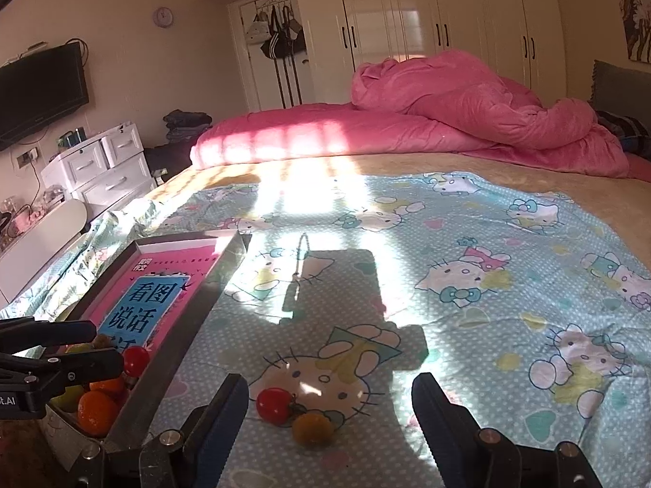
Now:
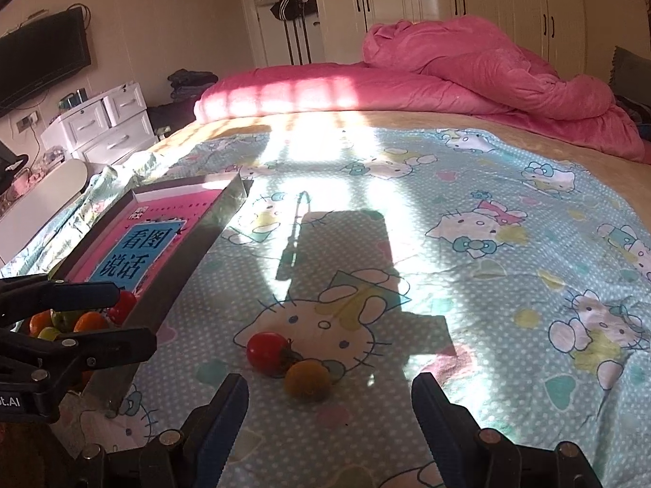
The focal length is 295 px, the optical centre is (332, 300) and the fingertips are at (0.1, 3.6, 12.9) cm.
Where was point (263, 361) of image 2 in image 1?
[271, 413]
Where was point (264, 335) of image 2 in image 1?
[271, 391]
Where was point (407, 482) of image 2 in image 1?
out of view
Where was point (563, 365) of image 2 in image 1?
[543, 401]
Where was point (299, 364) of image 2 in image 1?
[304, 415]
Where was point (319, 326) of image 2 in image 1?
[319, 380]
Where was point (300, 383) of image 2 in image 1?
[305, 431]
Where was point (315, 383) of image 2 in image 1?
[319, 431]
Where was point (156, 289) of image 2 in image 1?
[167, 346]
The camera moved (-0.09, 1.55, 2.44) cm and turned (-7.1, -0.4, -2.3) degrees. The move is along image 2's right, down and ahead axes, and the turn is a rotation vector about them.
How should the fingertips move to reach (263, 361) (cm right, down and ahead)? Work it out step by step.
In image 1: (271, 413)
Lens distortion: too large to triangulate
Depth ~ 17.7 cm
Right of the camera ~ -4.3 cm
Down from the camera ~ 3.8 cm
From the fingertips = (right, down, depth) - fingertips = (-4.3, 3.8, 17.7) - (0.1, 3.6, 12.9) = (-4.4, 0.2, 4.8) cm
Between the fingers? no
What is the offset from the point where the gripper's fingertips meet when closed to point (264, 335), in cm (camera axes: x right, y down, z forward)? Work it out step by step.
In image 1: (271, 391)
Lens distortion: too large to triangulate
Depth ~ 18.5 cm
Right of the camera ~ -4.4 cm
Down from the camera ~ 2.3 cm
From the fingertips = (right, down, depth) - fingertips = (-4.4, 2.3, 18.5) - (0.1, 3.6, 12.9) = (-4.5, -1.3, 5.6) cm
Between the fingers? no
